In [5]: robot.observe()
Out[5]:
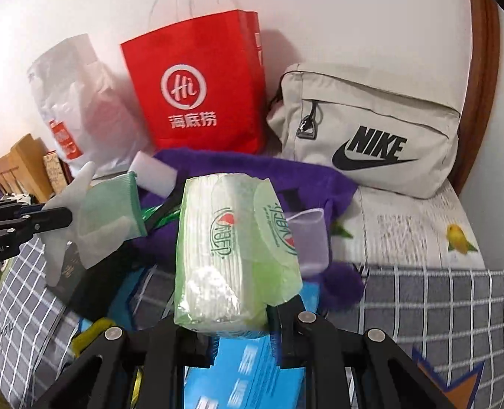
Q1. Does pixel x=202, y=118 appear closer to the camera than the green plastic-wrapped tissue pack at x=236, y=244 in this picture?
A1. no

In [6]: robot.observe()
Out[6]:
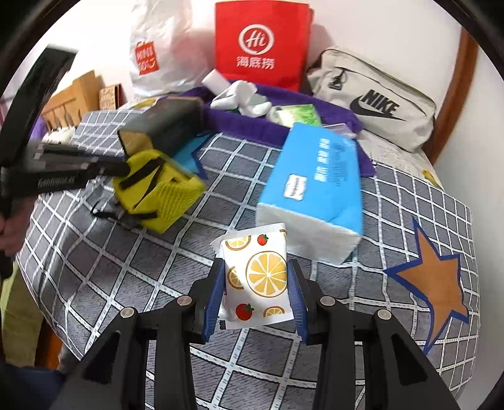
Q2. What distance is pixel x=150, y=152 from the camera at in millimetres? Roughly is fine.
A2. 196 millimeters

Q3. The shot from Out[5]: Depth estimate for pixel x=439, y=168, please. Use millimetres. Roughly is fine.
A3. 288 millimeters

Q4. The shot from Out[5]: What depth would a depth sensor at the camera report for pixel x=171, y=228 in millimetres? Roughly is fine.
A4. 318 millimeters

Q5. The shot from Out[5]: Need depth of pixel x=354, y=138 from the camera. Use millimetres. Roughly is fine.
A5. 309 millimeters

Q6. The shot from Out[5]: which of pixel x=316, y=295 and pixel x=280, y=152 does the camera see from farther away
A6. pixel x=280, y=152

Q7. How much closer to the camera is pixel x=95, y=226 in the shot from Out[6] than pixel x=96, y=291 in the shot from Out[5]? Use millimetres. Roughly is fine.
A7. 37 millimeters

